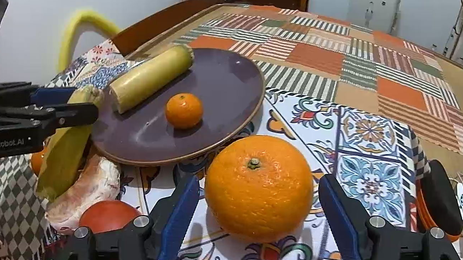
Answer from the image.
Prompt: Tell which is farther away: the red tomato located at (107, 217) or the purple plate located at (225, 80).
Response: purple plate

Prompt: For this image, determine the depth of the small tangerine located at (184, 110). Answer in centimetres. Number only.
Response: 17.8

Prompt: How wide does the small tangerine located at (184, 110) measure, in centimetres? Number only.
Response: 3.4

